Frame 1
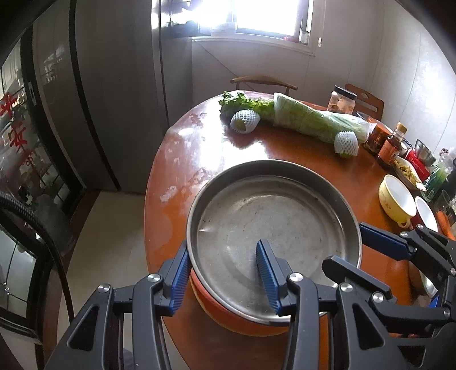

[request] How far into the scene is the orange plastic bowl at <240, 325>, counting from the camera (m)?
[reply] Approximately 0.125 metres
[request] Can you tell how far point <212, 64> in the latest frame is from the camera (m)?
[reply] Approximately 1.005 metres
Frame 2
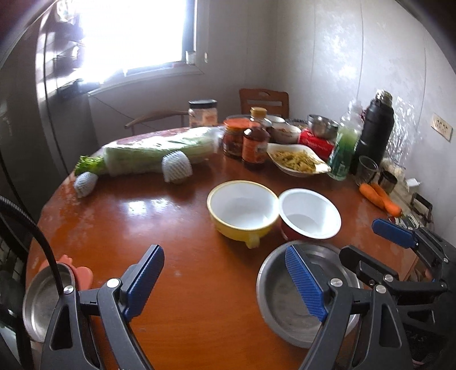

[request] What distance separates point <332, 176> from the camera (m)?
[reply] Approximately 0.420 metres
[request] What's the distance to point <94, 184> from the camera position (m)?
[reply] Approximately 0.342 metres
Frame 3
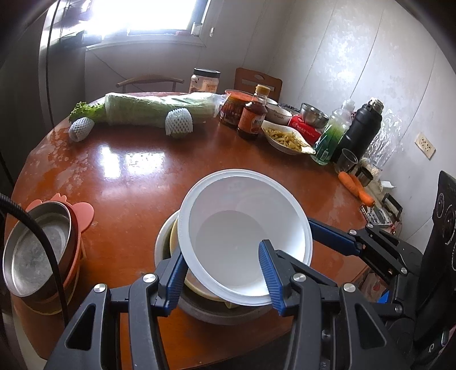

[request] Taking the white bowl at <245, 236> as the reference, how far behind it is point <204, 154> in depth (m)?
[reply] Approximately 0.187 metres
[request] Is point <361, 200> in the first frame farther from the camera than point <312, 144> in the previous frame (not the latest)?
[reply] No
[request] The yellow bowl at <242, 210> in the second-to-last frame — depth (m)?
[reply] Approximately 0.311 metres
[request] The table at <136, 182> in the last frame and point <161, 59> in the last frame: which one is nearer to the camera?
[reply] The table at <136, 182> in the last frame
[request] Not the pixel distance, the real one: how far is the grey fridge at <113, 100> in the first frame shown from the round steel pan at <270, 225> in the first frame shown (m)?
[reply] Approximately 0.924 metres
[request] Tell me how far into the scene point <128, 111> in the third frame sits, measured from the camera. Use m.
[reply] Approximately 0.324 metres
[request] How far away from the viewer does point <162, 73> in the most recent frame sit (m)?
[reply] Approximately 1.006 metres
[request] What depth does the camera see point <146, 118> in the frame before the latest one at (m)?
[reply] Approximately 1.074 metres
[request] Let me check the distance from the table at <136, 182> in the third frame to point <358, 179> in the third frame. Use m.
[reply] Approximately 0.605 metres
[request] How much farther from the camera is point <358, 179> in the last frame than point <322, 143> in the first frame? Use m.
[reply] 0.062 metres
